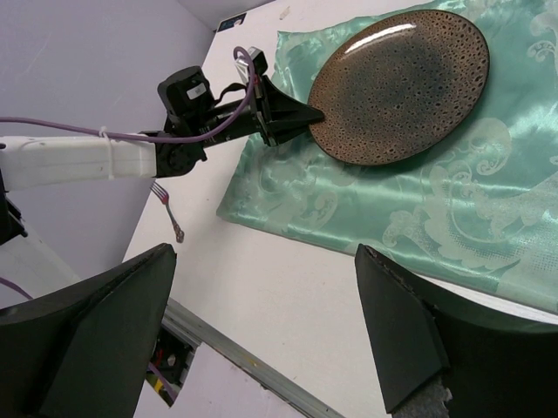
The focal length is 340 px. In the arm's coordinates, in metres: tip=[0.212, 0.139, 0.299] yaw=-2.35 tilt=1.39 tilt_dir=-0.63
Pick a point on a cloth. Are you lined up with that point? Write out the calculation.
Cloth: at (464, 212)
Going straight down, the gripper lands at: (448, 325)
Gap right in the image ~ 0.040 m
Gap up in the image ~ 0.114 m
Image right, in the arm's axes = (cos(yaw), sin(yaw)) = (cos(-2.35), sin(-2.35)) = (-0.703, -0.711)
Image up, in the arm's axes = (-sin(yaw), cos(yaw)) = (0.711, -0.703)
Move = gap right * image right + gap up * image up = 0.040 * (-0.703, -0.711) + 0.114 * (0.711, -0.703) = (0.053, -0.109) m
Target = tip + move = (0.212, 0.139) + (0.053, -0.109) = (0.265, 0.030) m
Distance to move = sqrt(0.053**2 + (-0.109)**2) = 0.121 m
Lined up (within 0.02 m)? 0.121 >= 0.02, so no
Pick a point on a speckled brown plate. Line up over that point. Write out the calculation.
Speckled brown plate: at (404, 82)
Going straight down, the gripper lands at: (448, 325)
Gap right in the image ~ 0.012 m (as if seen from straight overhead; perspective puts the point's pixel left of the landing spot)
Gap up in the image ~ 0.317 m
Image right, in the arm's axes = (cos(yaw), sin(yaw)) = (cos(-2.35), sin(-2.35)) = (-0.703, -0.711)
Image up, in the arm's axes = (-sin(yaw), cos(yaw)) = (0.711, -0.703)
Move = gap right * image right + gap up * image up = 0.012 * (-0.703, -0.711) + 0.317 * (0.711, -0.703) = (0.217, -0.231) m
Target = tip + move = (0.212, 0.139) + (0.217, -0.231) = (0.429, -0.092) m
Distance to move = sqrt(0.217**2 + (-0.231)**2) = 0.317 m
Lined up to begin with (within 0.02 m)? 0.317 >= 0.02, so no
